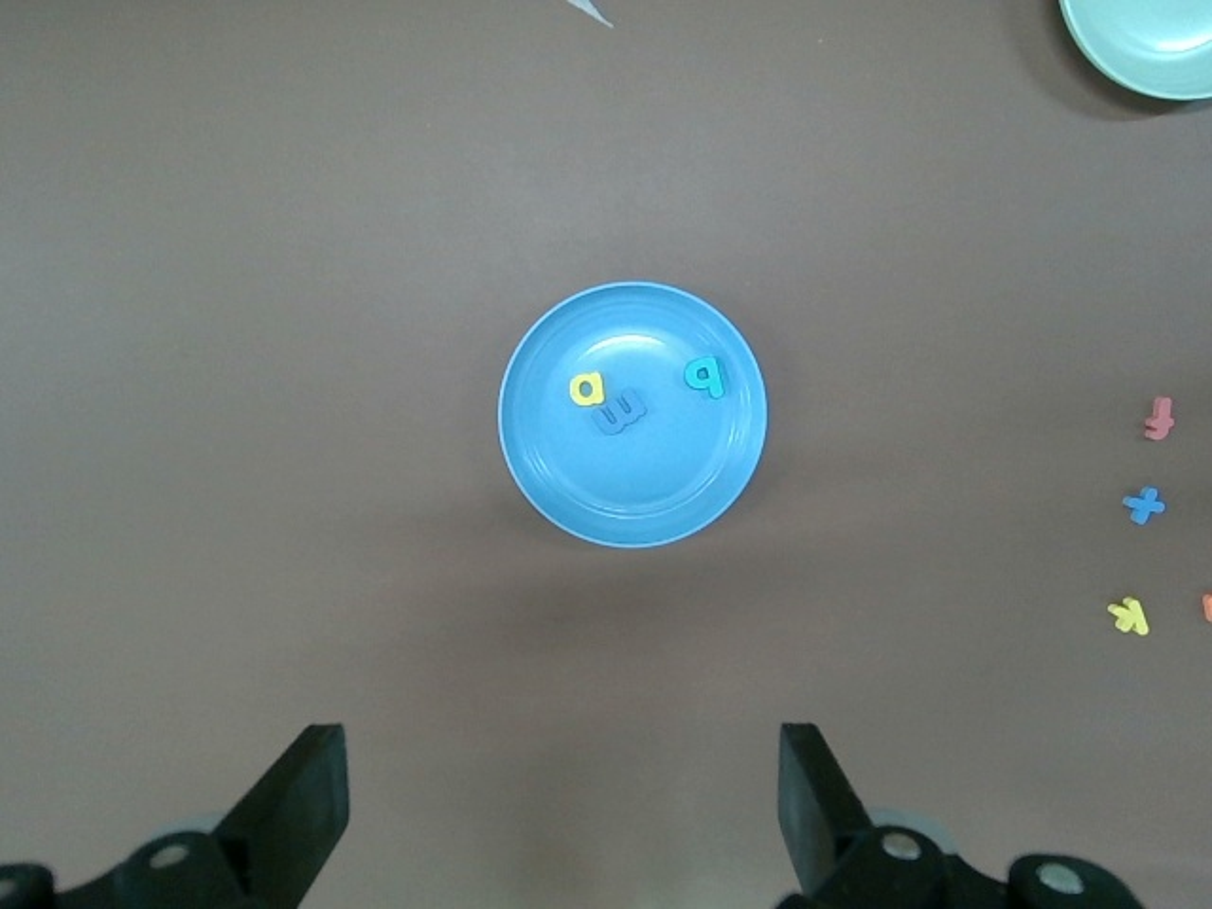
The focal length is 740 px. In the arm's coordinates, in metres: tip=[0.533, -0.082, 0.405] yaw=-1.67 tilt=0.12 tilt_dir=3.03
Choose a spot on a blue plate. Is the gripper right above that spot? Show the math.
Blue plate: at (633, 392)
Where the gripper would land: (599, 432)
Offset right in the image ≈ 0.026 m
Offset up in the image ≈ 0.030 m
Image right, in the arm's axes = (cos(yaw), sin(yaw)) = (cos(-1.67), sin(-1.67)) = (-0.099, -0.995)
Image up, in the arm's axes = (-sin(yaw), cos(yaw)) = (0.995, -0.099)
Move = offset right × image right + offset up × image up = 0.026 × (-0.099, -0.995) + 0.030 × (0.995, -0.099) = (0.027, -0.029) m
Target = tip + move = (0.533, -0.082) + (0.027, -0.029) = (0.560, -0.111) m
Length of the move = √(0.027² + (-0.029)²) = 0.040 m
Lined up (within 0.02 m)? 0.040 ≥ 0.02, so no
